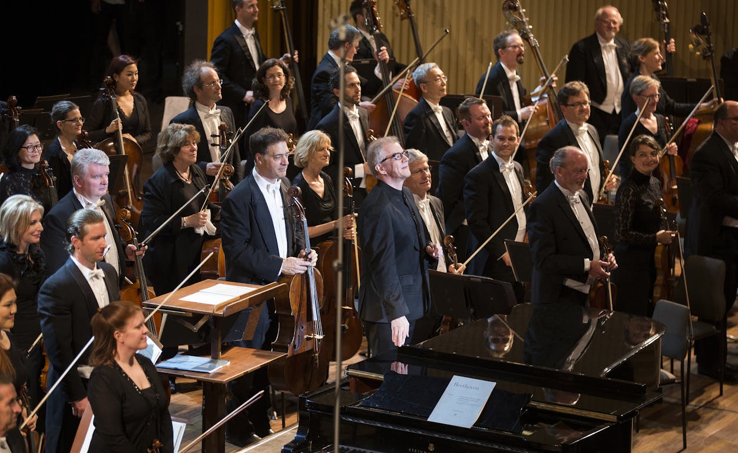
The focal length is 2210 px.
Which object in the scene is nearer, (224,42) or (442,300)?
(442,300)

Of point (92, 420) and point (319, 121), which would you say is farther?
point (319, 121)

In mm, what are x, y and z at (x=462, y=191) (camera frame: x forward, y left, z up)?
(12148, -516, 193)

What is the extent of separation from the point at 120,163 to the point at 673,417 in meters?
3.10

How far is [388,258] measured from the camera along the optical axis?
9.42 meters

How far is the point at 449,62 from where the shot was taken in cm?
1953

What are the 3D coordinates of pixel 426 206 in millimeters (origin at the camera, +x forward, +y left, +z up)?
(10593, -277, 98)

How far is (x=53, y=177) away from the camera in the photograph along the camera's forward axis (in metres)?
10.8

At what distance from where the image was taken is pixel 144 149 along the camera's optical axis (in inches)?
622

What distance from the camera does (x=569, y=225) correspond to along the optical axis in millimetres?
10163

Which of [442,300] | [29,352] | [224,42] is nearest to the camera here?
[29,352]

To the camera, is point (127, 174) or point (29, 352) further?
point (127, 174)

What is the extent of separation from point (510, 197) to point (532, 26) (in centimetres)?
872

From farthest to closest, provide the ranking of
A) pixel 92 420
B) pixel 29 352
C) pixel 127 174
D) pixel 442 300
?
pixel 127 174
pixel 442 300
pixel 29 352
pixel 92 420

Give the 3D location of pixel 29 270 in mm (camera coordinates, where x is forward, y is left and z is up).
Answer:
(8619, 1325, -171)

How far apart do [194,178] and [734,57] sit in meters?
6.90

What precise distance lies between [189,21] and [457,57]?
3538mm

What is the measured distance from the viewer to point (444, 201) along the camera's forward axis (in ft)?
40.1

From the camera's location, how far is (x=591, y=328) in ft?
27.9

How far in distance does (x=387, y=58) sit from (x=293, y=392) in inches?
226

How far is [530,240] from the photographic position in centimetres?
1035

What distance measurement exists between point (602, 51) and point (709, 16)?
4.88 metres

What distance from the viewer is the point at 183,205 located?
10619 mm
